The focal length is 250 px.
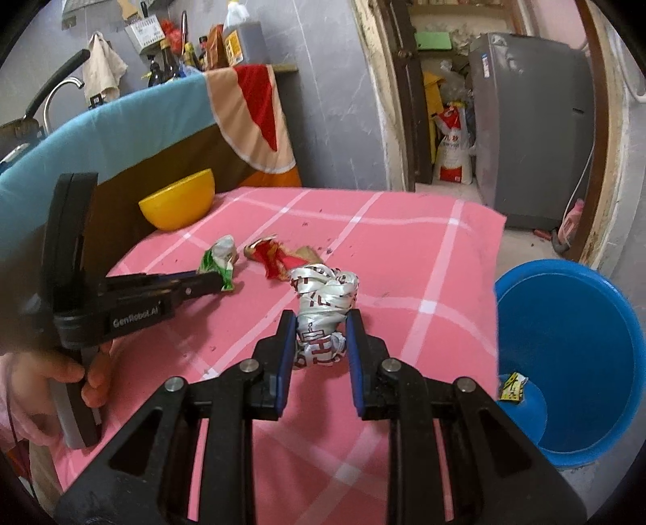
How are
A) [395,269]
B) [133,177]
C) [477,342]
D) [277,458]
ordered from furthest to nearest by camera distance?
[133,177]
[395,269]
[477,342]
[277,458]

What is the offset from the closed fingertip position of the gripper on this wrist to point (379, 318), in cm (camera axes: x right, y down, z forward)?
(3.6, 0.2, 1.8)

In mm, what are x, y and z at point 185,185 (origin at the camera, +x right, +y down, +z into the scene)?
(-191, -102, 309)

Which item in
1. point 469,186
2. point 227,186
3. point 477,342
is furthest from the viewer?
point 469,186

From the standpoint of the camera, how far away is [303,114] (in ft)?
2.13

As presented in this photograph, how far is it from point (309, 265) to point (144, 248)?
31.2 centimetres

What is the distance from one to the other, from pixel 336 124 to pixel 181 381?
70.7 cm

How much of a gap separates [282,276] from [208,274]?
0.06 m

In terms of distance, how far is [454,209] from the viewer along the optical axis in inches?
8.53

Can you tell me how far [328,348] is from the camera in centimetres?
10.6

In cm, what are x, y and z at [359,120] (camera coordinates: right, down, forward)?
(11.0, -36.9, 59.5)

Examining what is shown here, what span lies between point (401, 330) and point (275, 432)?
0.295 ft

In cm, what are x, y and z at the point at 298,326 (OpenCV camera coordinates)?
(-0.9, 3.1, 10.8)

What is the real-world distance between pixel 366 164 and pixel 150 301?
0.67m

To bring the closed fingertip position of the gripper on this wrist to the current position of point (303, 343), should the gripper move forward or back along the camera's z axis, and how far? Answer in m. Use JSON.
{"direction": "back", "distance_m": 0.024}

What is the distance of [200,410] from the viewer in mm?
62

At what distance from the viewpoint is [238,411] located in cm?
5.5

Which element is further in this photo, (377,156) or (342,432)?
(377,156)

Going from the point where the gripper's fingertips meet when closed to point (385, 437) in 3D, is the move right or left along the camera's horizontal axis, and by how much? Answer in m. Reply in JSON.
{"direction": "right", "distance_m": 0.030}

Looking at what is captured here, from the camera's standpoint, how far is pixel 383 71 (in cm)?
48.3

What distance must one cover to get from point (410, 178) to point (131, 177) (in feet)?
2.39

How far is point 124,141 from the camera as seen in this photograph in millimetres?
264

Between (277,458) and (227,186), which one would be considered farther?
(227,186)

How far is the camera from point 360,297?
0.17 meters

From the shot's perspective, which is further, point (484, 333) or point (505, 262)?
point (505, 262)

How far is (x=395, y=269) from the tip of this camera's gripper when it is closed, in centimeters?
8.1

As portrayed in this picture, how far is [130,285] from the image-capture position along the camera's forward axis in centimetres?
17.0
